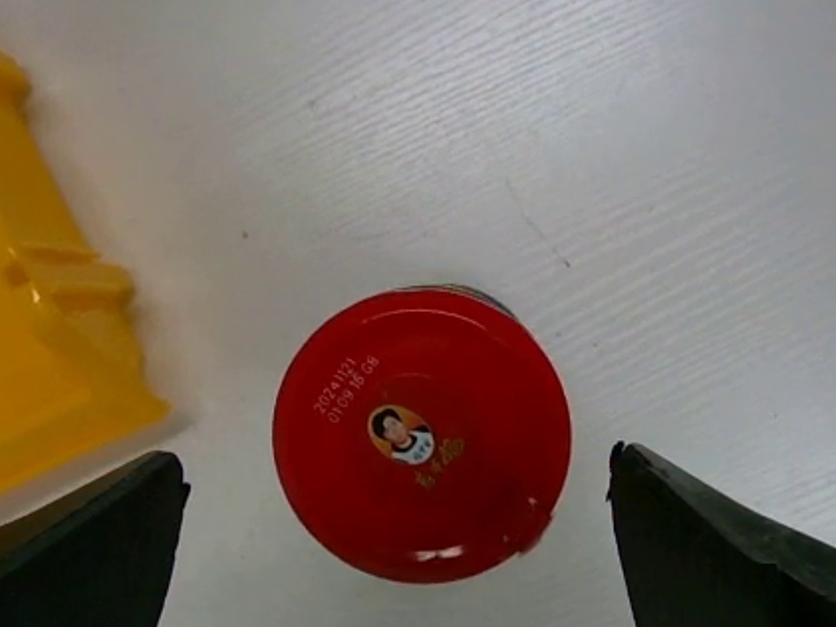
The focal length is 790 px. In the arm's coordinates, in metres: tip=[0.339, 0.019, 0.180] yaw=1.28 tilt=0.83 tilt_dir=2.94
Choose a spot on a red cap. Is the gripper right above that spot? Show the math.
Red cap: at (421, 417)
Where the gripper would land: (407, 449)
Offset right in the image ≈ 0.003 m
Offset up in the image ≈ 0.007 m
Image right, in the arm's axes = (cos(yaw), sin(yaw)) = (cos(1.28), sin(1.28)) = (0.287, 0.958)
Image up, in the arm's axes = (-sin(yaw), cos(yaw)) = (-0.958, 0.287)
Move = offset right × image right + offset up × image up = 0.003 × (0.287, 0.958) + 0.007 × (-0.958, 0.287) = (-0.006, 0.005) m
Goal = tip + move = (0.339, 0.019) + (-0.006, 0.005) = (0.333, 0.024) m
Distance to move = √((-0.006)² + 0.005²) = 0.008 m
Lined up (within 0.02 m)? 0.008 < 0.02, so yes
